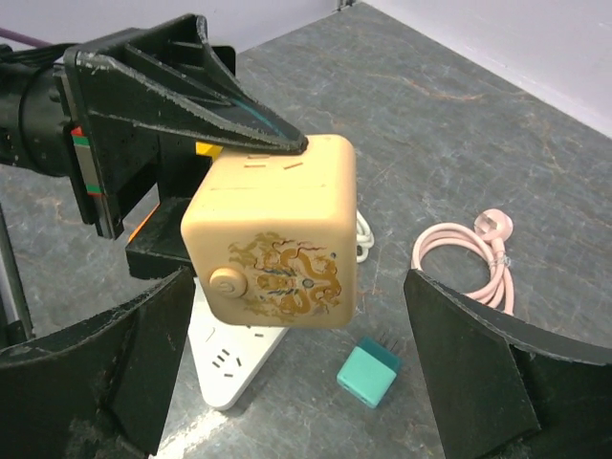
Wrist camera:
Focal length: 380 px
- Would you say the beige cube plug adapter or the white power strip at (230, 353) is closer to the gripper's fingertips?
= beige cube plug adapter
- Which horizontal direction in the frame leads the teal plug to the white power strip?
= left
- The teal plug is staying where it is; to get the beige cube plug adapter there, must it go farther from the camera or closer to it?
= farther
